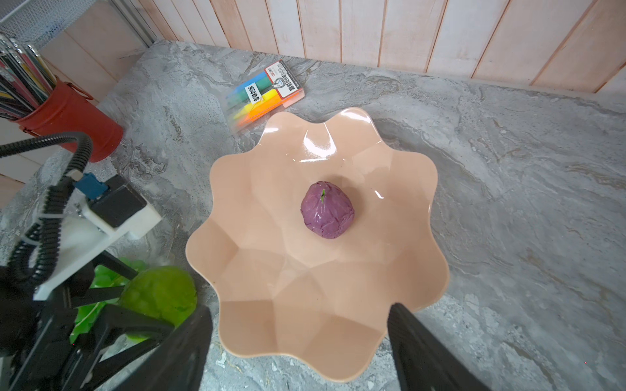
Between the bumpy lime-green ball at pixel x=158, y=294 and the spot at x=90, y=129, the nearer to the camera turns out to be the bumpy lime-green ball at pixel x=158, y=294.
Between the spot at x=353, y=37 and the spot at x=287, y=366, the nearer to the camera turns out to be the spot at x=287, y=366.
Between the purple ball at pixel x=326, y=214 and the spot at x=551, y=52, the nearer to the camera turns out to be the purple ball at pixel x=326, y=214.
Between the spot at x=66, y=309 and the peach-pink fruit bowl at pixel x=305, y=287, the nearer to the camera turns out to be the spot at x=66, y=309.
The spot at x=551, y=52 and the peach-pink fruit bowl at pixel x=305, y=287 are 0.40 m apart.
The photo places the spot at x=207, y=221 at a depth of 0.25 m.
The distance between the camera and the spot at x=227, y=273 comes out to 0.23 m.
